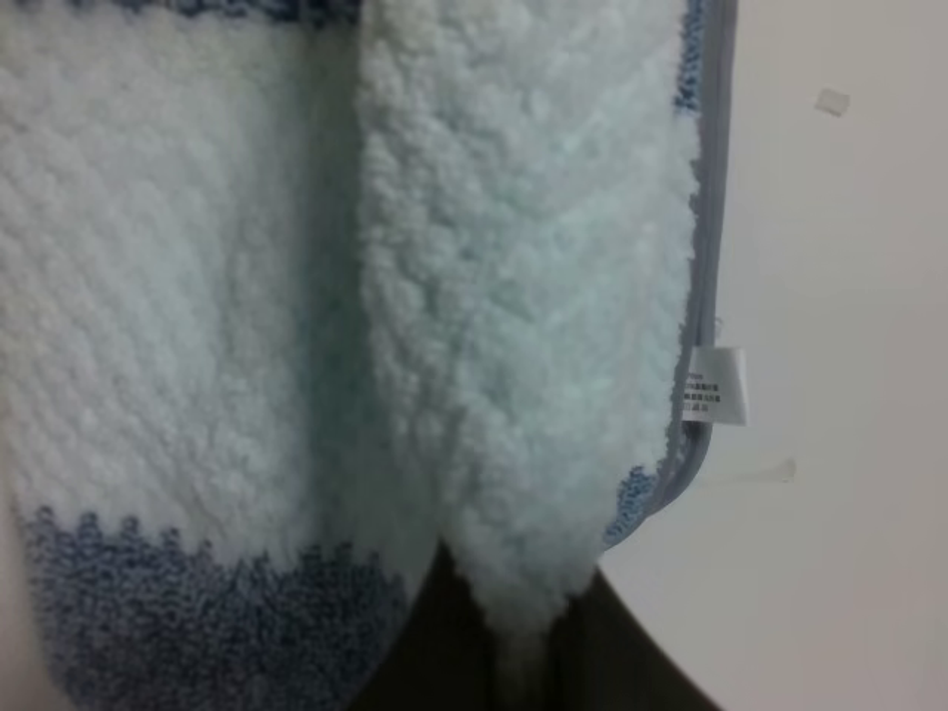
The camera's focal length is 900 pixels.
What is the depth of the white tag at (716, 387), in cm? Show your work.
Real span ≈ 2.2 cm
Opposite edges: (715, 422), (718, 348)
Span in pixels = √((718 − 715)² + (422 − 348)²) = 74 px
Distance = focal length × real span / span in pixels = 900 × 2.2 / 74 = 26.8 cm
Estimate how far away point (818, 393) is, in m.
0.274
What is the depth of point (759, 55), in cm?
23.3
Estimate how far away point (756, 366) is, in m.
0.263
